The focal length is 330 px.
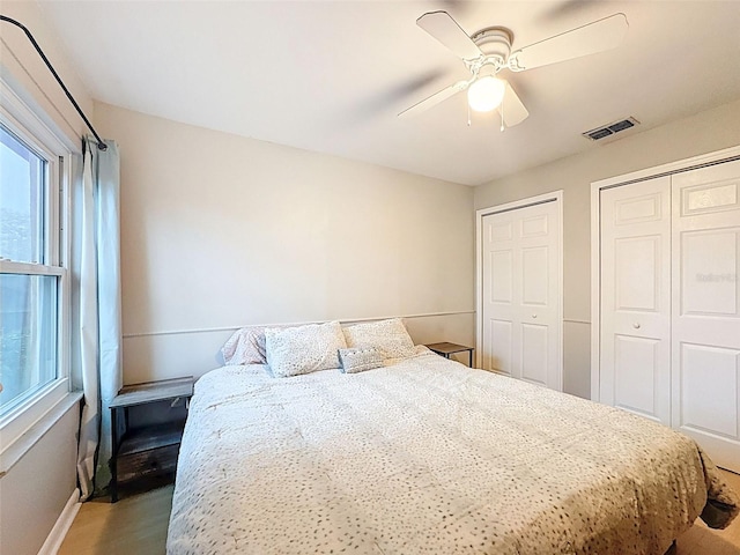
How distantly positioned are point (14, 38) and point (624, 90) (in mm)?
3021

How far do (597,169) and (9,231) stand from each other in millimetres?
3947

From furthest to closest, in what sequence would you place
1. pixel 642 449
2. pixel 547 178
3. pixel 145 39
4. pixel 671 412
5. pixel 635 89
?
pixel 547 178 → pixel 671 412 → pixel 635 89 → pixel 145 39 → pixel 642 449

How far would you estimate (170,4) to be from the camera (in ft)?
4.66

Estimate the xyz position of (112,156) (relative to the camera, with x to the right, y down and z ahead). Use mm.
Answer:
(-1633, -767, 2092)

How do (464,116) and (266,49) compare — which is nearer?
(266,49)

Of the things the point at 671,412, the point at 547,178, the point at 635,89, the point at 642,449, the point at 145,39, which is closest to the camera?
the point at 642,449

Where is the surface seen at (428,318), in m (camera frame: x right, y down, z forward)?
(0.65, 0.46, 3.68)

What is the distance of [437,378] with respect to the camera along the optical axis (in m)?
2.17

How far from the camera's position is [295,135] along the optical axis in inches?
105

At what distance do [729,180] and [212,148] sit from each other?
3.70m

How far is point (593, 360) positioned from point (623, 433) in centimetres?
177

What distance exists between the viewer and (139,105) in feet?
7.34

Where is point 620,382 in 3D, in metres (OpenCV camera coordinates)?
(2.11, 0.88, 2.78)

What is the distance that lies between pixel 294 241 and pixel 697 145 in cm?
311

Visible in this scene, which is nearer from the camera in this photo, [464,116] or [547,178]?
[464,116]

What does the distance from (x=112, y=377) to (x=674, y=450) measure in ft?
9.55

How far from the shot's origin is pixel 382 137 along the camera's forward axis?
8.86 feet

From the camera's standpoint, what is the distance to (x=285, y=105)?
2.22 metres

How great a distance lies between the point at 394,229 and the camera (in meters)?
3.45

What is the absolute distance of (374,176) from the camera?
3320mm

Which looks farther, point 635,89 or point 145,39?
point 635,89

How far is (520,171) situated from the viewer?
11.5 feet
